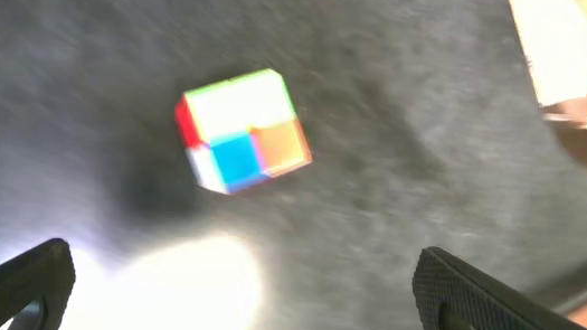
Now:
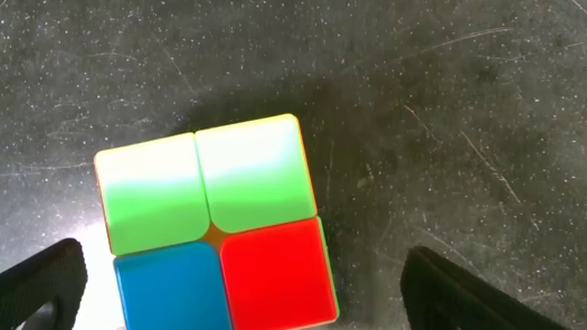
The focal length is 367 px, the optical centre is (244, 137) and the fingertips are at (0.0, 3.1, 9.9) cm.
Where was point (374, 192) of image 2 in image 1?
[307, 119]
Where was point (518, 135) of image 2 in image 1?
[369, 84]
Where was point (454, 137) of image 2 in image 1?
[340, 87]
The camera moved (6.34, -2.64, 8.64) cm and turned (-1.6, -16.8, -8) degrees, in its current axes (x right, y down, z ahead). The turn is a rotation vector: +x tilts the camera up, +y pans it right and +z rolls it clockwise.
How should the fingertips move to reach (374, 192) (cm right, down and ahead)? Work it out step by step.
Match in image 1: (307, 119)
Lens distortion: small
With the camera's turn undone = (307, 119) rotated by (1.6, 16.8, 8) degrees = (430, 124)
Parallax in y = 124 - 192 = -68 px
Pixels from centre = 124 - 137 = -13 px
Depth = (focal length × move down - pixels from centre × move ahead) / parallax = (367 × (-2.64) - (-13) × 8.64) / (-68) = (-968.88 - (-112.32)) / (-68) = -856.56 / (-68) = 12.6 cm
Right of the camera = (x - centre x) × depth / focal length = (374 - 244) × 12.6 / 367 = 4.5 cm
Down from the camera = (y - centre y) × depth / focal length = (192 - 137) × 12.6 / 367 = 1.9 cm
Offset = (right, down, depth) - fingertips = (4.5, 1.9, 12.6) - (0.0, 3.1, 9.9) = (4.5, -1.2, 2.7) cm
Would closing now pinch that exact spot? no
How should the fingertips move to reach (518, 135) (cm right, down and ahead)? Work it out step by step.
Match in image 1: (369, 84)
Lens distortion: small
With the camera's turn undone = (369, 84) rotated by (1.6, 16.8, 8) degrees = (516, 93)
Parallax in y = 93 - 135 = -42 px
Pixels from centre = 93 - 137 = -44 px
Depth = (focal length × move down - pixels from centre × move ahead) / parallax = (367 × (-2.64) - (-44) × 8.64) / (-42) = (-968.88 - (-380.16)) / (-42) = -588.72 / (-42) = 14.0 cm
Right of the camera = (x - centre x) × depth / focal length = (518 - 244) × 14.0 / 367 = 10.5 cm
Down from the camera = (y - centre y) × depth / focal length = (135 - 137) × 14.0 / 367 = -0.1 cm
Offset = (right, down, depth) - fingertips = (10.5, -0.1, 14.0) - (0.0, 3.1, 9.9) = (10.5, -3.2, 4.1) cm
Would closing now pinch that exact spot? no
